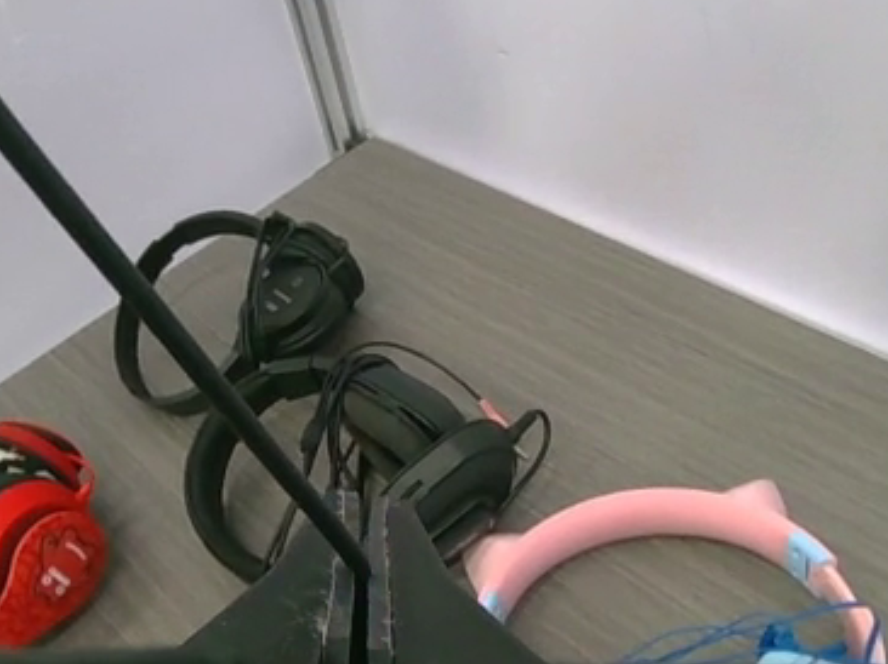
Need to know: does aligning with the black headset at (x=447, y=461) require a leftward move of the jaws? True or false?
false

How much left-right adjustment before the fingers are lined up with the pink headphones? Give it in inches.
right by 7.1

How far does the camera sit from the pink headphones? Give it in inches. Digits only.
18.5

